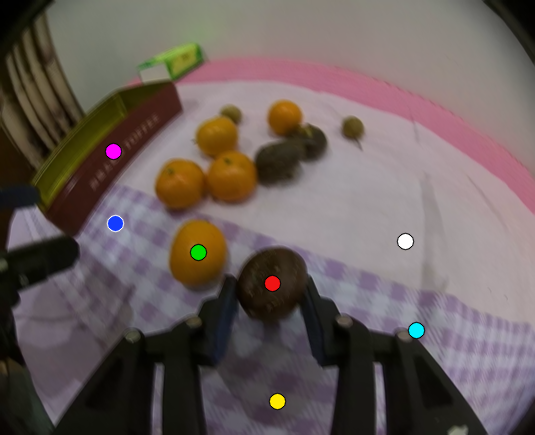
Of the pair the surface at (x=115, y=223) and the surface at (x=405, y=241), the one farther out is the surface at (x=115, y=223).
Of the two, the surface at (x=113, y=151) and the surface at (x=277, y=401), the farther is the surface at (x=113, y=151).
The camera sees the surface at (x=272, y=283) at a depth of 3.6 inches.
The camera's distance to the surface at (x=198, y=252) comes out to 4.4 inches.
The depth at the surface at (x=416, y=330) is 3.9 inches.
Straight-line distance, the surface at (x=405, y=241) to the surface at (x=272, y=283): 4.5 inches.
